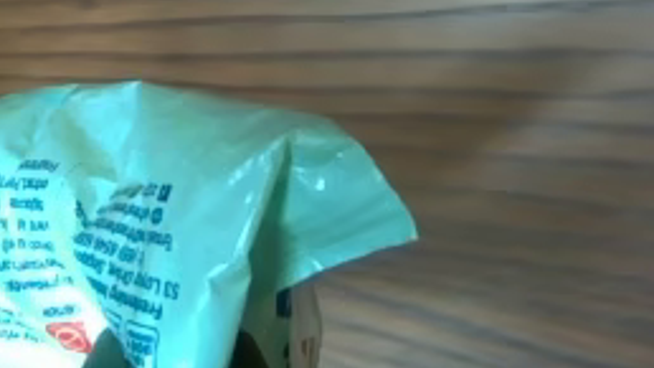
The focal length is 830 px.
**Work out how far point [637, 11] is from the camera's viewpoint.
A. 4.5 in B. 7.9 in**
B

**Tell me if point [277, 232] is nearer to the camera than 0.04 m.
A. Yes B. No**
B

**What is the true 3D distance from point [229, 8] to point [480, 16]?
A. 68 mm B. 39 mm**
A

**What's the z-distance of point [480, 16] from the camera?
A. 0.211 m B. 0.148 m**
A

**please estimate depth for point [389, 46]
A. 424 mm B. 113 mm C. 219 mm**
C

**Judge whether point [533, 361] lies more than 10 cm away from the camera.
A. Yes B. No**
A

